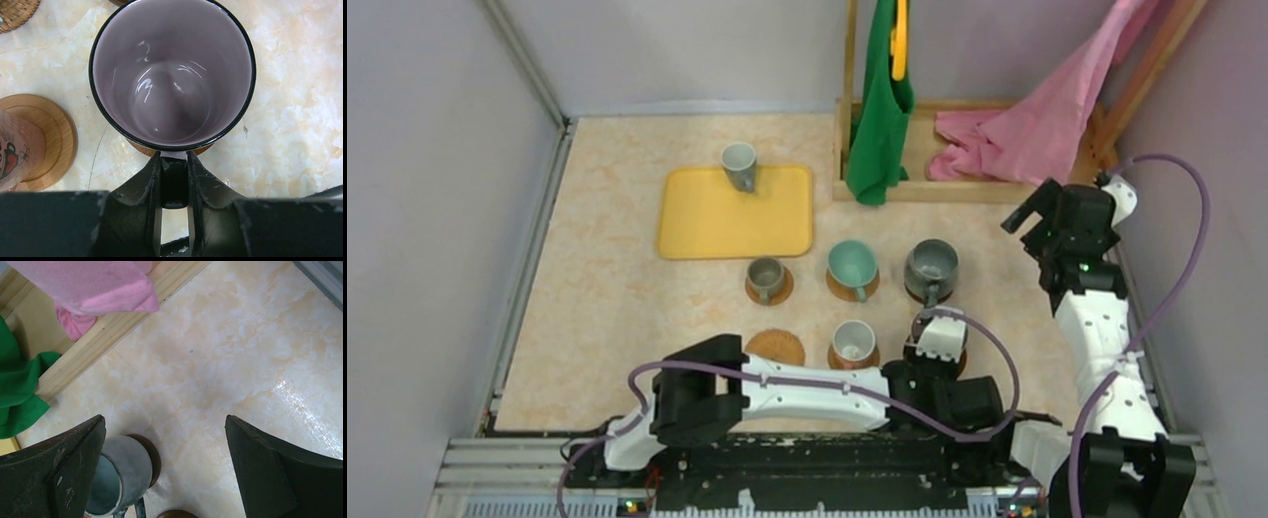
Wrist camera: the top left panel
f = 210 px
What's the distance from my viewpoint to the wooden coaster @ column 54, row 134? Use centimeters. 18.9 cm
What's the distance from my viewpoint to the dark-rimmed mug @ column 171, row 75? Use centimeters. 17.3 cm
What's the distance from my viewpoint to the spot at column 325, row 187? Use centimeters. 21.9 cm
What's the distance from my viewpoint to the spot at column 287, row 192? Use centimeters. 21.5 cm
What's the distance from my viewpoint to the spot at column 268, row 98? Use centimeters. 21.7 cm
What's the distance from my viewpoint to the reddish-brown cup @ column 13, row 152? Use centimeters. 12.6 cm
